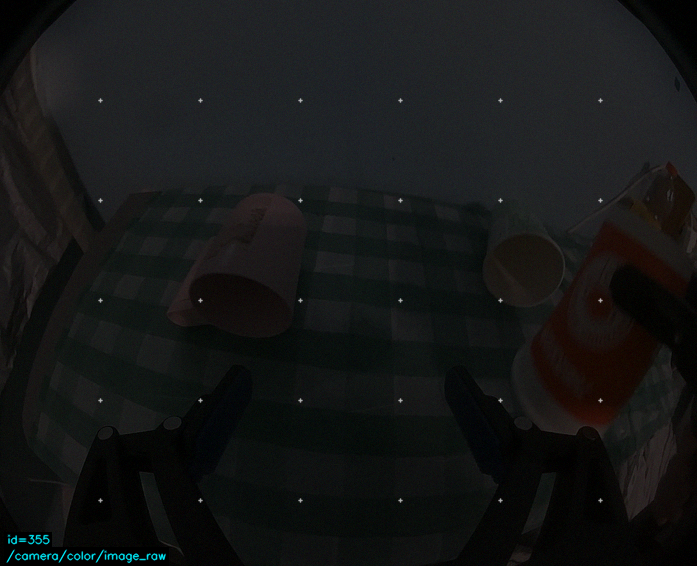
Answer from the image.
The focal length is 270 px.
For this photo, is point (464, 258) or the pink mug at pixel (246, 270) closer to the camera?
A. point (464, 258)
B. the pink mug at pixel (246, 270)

B

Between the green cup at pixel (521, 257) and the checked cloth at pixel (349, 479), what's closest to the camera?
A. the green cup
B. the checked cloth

B

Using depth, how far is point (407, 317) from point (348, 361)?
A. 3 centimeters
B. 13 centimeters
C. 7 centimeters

C

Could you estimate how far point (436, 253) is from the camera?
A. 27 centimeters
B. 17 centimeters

A

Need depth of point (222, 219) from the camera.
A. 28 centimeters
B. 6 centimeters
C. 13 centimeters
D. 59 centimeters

A

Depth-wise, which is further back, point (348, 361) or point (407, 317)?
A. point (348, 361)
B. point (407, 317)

B

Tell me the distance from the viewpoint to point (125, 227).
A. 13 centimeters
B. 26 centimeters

B

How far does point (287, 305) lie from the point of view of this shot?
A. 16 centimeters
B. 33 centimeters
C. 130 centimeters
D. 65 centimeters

A

